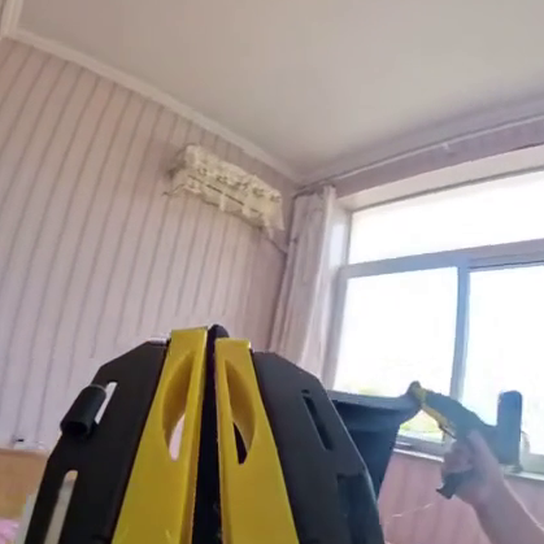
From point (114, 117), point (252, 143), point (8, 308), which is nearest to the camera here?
point (8, 308)

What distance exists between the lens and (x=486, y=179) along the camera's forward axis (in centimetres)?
290.5

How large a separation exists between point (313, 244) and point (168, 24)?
2273 mm

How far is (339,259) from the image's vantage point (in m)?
3.723

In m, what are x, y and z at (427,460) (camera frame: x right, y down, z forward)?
(1.034, 1.148, 2.051)

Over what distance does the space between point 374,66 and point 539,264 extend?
1.858 m

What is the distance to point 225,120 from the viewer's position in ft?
10.378

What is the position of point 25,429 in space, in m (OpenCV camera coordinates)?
(-1.587, 0.984, 1.873)

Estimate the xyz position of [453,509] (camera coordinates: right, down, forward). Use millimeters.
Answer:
(1145, 1348, 1771)

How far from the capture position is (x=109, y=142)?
2.512 metres

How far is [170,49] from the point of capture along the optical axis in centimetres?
236.1

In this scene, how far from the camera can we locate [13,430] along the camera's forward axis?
71.55 inches

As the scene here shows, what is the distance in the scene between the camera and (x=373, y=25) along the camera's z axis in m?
2.082

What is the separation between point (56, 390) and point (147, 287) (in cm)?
99.5

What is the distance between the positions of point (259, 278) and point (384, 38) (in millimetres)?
2234

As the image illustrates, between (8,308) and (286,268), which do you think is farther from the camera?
(286,268)

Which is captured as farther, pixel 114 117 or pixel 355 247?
pixel 355 247

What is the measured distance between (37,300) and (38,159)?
0.976 metres

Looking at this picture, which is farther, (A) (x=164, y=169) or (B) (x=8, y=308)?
(A) (x=164, y=169)

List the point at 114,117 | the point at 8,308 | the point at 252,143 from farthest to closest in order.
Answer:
the point at 252,143, the point at 114,117, the point at 8,308

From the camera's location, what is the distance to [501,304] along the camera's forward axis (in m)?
2.566

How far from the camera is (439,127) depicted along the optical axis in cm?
295.9

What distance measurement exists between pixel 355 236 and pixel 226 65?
2123 mm
